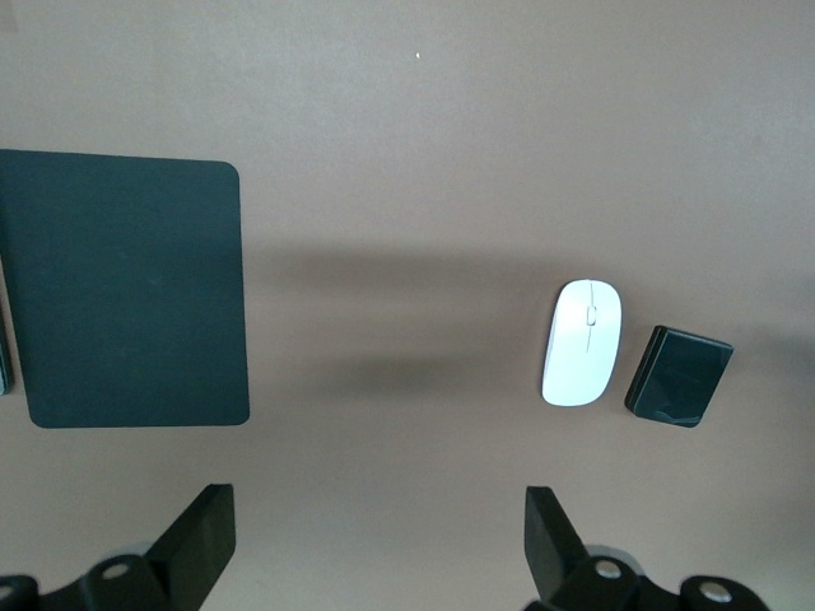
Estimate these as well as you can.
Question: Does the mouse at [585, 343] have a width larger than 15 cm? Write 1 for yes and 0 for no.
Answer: 0

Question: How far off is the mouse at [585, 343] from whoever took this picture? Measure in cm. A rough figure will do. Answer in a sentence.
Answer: The range from the camera to the mouse at [585, 343] is 40 cm.

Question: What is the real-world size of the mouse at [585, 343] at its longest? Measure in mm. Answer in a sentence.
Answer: Measured along its longest side, the mouse at [585, 343] is about 112 mm.

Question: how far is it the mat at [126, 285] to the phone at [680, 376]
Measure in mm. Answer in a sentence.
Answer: A string stretched from the mat at [126, 285] to the phone at [680, 376] would measure 461 mm.

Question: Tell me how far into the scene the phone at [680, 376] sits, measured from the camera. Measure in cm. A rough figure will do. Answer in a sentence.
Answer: The estimated depth of the phone at [680, 376] from the camera is 44 cm.

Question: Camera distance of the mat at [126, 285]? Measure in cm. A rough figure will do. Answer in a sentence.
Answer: Along the camera's viewing axis, the mat at [126, 285] is 36 cm out.

